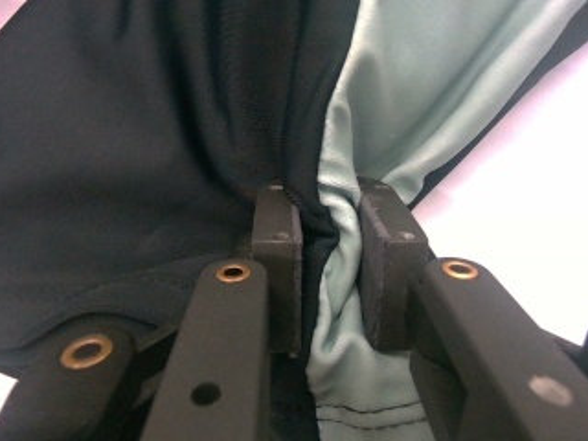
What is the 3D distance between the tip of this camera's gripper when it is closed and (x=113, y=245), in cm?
6.3

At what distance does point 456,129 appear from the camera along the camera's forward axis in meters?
0.103

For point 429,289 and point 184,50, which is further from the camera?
point 184,50

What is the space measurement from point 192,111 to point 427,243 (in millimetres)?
76

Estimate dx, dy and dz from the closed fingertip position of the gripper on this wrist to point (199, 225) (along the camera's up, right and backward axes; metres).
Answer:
(0.007, -0.037, -0.007)

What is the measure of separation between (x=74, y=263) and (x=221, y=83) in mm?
70

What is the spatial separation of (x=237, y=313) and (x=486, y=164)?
0.079 metres

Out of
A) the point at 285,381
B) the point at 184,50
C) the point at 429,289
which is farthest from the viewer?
the point at 184,50

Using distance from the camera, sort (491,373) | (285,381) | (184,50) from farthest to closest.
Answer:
(184,50) → (285,381) → (491,373)

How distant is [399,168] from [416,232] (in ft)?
0.107

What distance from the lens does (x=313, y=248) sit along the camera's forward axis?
96 millimetres

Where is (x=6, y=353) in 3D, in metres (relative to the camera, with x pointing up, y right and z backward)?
(-0.037, -0.079, -0.109)

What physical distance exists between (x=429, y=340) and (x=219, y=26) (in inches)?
3.65

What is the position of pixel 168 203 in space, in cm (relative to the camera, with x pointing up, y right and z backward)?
(0.5, -3.7, -11.8)

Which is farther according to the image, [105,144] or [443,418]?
[105,144]

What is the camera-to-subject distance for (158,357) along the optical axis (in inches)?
2.69

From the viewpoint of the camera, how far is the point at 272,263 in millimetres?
81

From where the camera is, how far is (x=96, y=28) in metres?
0.120

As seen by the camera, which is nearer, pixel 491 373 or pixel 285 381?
pixel 491 373

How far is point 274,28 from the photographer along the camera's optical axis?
104mm

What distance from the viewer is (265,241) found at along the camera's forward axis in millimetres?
81

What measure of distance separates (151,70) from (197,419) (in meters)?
0.098

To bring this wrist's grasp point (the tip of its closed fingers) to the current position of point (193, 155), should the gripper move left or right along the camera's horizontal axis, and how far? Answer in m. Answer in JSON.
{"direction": "left", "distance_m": 0.037}

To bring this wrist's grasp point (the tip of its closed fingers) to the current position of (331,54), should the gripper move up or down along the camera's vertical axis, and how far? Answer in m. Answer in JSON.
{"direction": "up", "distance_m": 0.049}

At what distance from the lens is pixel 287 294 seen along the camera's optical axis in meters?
0.082

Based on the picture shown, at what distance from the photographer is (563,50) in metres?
0.112

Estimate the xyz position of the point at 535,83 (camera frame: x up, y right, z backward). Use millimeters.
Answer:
(38, 68, -111)
